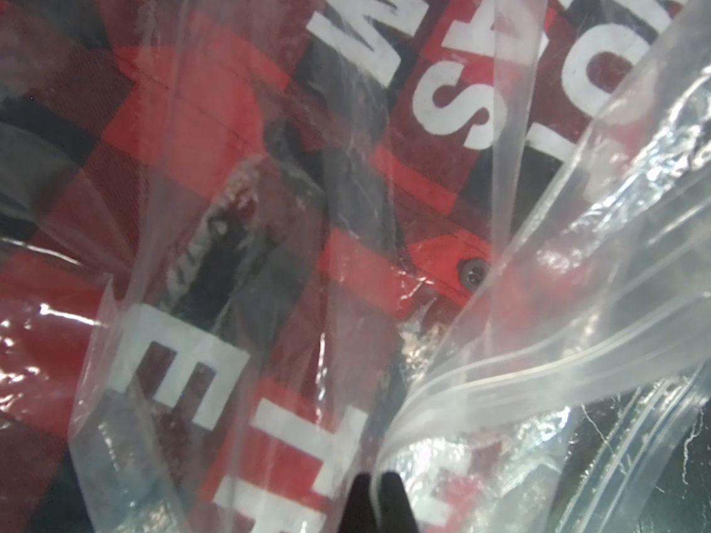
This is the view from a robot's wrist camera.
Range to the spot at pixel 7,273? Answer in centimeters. 14.4cm from the camera.
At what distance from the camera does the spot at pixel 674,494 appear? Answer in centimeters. I'd estimate 21.6cm.
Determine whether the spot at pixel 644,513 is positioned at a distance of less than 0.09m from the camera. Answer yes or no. No.
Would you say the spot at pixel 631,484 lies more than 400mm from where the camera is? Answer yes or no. No.
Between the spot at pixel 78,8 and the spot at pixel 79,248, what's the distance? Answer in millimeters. Close to 78mm.
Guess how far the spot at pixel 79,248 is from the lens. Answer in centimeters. It's 14.9cm away.
